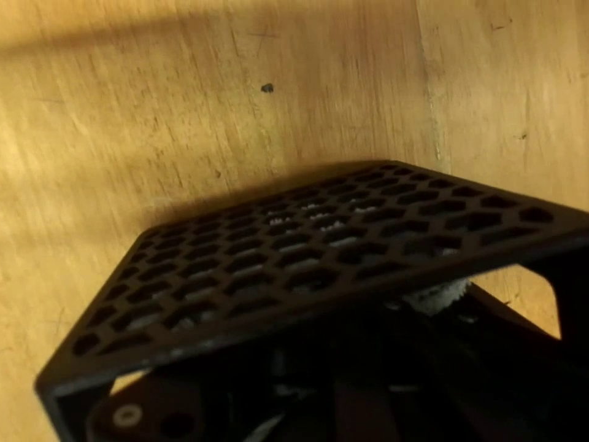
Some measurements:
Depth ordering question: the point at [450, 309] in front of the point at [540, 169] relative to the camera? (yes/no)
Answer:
yes
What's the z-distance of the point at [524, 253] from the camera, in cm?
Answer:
10.3cm
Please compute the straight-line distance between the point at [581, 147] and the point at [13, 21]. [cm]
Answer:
28.5cm
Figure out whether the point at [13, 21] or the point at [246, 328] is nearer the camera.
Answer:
the point at [246, 328]
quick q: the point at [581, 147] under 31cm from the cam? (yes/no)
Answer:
yes
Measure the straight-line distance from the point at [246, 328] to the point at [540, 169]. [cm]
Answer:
20.9cm
